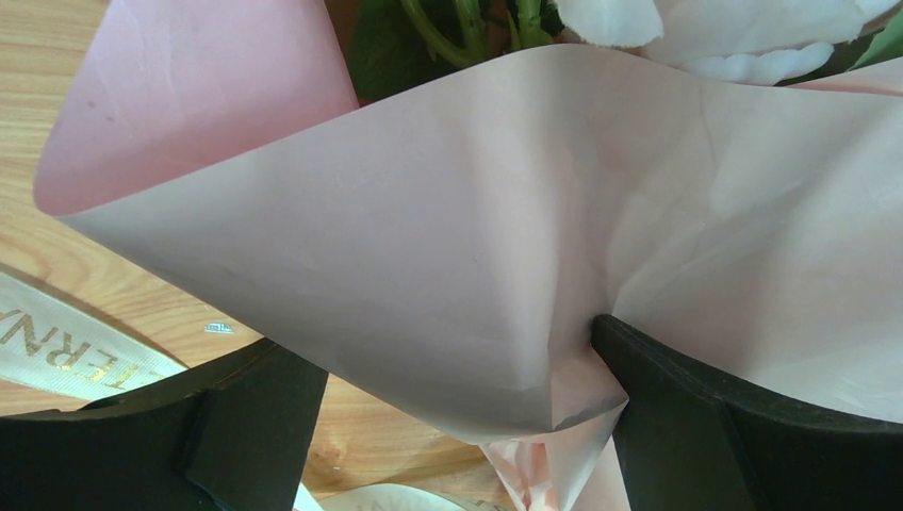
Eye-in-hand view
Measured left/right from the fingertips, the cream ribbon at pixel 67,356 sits 12.2 cm to the left.
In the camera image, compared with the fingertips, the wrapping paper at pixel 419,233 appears higher.
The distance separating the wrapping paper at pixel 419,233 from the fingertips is 5.4 cm.
